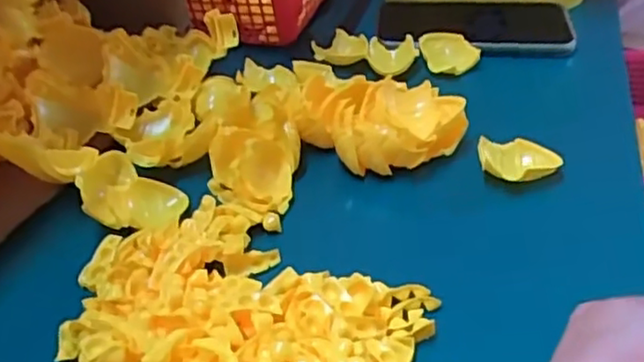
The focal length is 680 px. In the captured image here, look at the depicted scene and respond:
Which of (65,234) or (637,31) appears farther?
(637,31)

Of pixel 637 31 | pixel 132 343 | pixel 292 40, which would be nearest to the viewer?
pixel 132 343

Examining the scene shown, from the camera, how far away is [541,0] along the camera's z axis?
1.878 ft

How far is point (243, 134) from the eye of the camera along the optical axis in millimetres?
401

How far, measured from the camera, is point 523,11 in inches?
22.89

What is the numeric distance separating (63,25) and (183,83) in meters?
0.09

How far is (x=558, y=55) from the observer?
519 mm

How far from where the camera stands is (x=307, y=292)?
1.002 ft

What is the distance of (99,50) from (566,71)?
34.3cm

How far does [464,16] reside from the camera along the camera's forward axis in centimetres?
58.6

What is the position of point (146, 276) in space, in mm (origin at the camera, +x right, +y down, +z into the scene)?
(-82, 44, 313)

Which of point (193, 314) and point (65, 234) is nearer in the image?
point (193, 314)

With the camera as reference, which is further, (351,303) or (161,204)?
(161,204)

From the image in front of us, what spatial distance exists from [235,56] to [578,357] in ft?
1.13

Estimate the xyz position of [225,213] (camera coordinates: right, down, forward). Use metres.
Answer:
(-0.052, 0.018, 0.368)

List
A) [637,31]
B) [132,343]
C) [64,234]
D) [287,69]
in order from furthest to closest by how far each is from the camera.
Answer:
[637,31], [287,69], [64,234], [132,343]

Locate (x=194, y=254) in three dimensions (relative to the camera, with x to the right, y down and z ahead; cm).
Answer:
(-6.0, 3.5, 31.9)

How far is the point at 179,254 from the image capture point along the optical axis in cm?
31.1

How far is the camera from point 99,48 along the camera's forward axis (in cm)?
45.6

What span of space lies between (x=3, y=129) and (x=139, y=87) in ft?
0.33

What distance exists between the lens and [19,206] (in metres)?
0.38

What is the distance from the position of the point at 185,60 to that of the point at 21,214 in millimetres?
146

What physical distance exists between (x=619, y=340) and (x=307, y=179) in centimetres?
23.3
